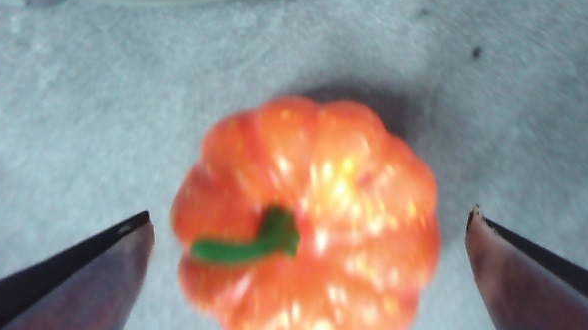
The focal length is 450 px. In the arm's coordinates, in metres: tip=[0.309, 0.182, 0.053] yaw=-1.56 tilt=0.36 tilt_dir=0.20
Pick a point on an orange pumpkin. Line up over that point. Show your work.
Orange pumpkin: at (302, 215)
Spot straight below the gripper: (311, 223)
Error right in the image ~ -0.001 m
Error up in the image ~ 0.005 m
Image right, in the arm's axes = (cos(yaw), sin(yaw)) = (cos(-1.56), sin(-1.56)) = (0.011, -1.000)
Image up, in the arm's axes = (-sin(yaw), cos(yaw)) = (1.000, 0.011)
Move = error right * image right + error up * image up = -0.001 * (0.011, -1.000) + 0.005 * (1.000, 0.011) = (0.005, 0.001) m
Goal = tip + move = (0.309, 0.182) + (0.005, 0.001) = (0.314, 0.183) m
Length of the move = sqrt(0.005**2 + 0.001**2) = 0.005 m
Lined up before the move (within 0.02 m)? 0.005 < 0.02, so yes
